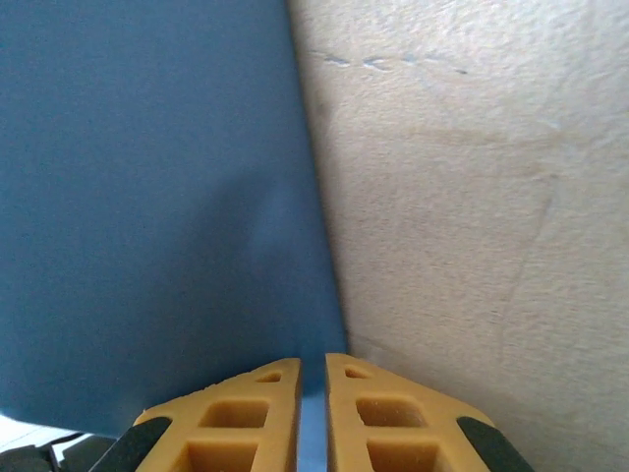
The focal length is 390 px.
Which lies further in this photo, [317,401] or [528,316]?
[317,401]

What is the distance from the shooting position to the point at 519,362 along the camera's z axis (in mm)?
66

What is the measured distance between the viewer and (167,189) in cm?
8.7

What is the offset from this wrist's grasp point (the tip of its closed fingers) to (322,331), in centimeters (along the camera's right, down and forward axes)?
(0.2, -1.0, 0.2)

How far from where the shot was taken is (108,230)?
8.4 centimetres

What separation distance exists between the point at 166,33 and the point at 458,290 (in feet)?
0.269

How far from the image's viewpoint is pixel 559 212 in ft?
0.181

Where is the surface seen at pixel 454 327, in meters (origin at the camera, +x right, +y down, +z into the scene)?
(0.027, 0.018, 0.074)

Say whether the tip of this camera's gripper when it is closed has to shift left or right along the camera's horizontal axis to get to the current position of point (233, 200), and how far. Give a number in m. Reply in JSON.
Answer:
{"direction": "left", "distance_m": 0.019}

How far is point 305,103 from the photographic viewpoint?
3.49 inches

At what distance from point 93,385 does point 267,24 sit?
0.090 metres

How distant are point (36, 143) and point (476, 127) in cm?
8.4

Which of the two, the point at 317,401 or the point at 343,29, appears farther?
the point at 317,401

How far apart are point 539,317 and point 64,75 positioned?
101 mm

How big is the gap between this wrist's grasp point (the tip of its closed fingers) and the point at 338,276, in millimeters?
24

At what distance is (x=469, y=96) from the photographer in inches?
2.38

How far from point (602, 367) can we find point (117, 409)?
0.096 m

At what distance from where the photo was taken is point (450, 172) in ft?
0.218

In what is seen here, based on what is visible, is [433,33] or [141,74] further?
[141,74]

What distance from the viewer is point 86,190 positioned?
3.24 inches

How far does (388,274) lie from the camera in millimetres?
83

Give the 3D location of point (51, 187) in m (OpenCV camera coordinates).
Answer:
(-0.054, -0.010, 0.080)

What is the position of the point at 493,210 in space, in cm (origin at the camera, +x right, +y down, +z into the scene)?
(2.9, -0.4, 6.2)
